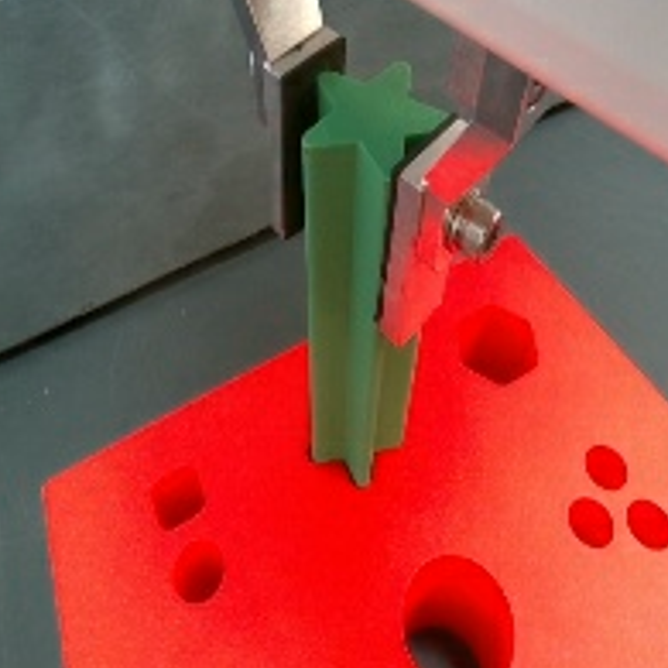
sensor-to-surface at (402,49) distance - 37.6 cm
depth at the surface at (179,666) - 17.1 cm
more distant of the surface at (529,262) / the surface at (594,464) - the surface at (529,262)
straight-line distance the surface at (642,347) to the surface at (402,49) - 21.1 cm
